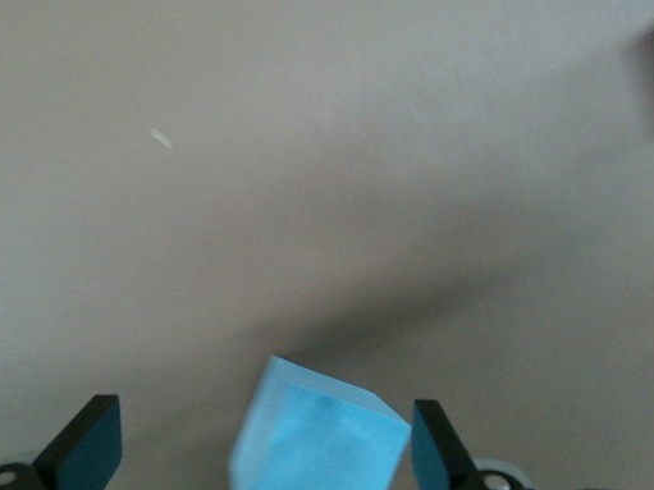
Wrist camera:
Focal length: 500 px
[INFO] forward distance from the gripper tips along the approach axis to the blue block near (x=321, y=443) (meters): 0.050
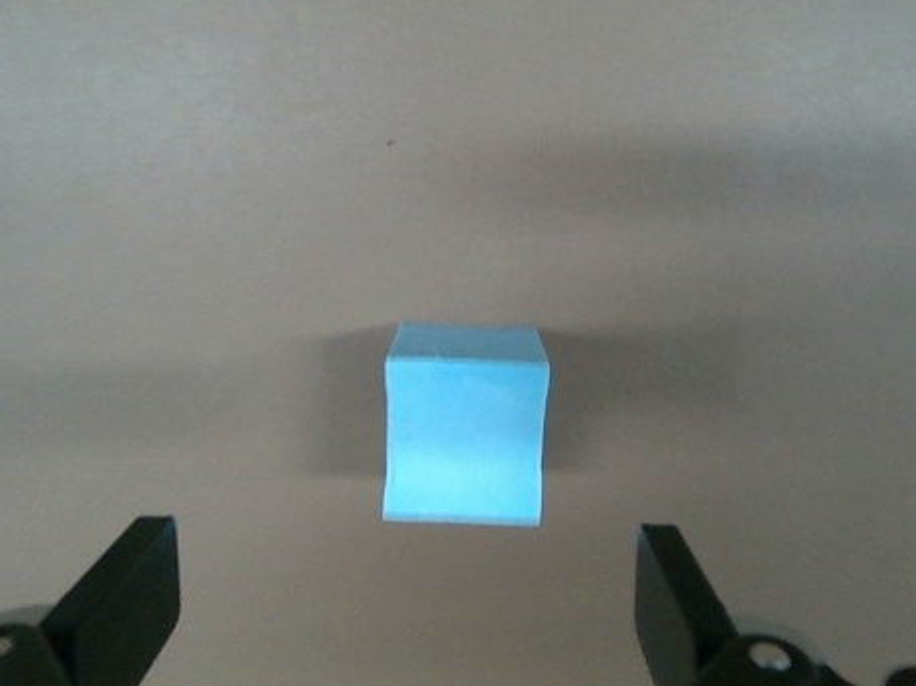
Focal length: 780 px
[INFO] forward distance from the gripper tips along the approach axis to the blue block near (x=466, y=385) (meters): 0.115
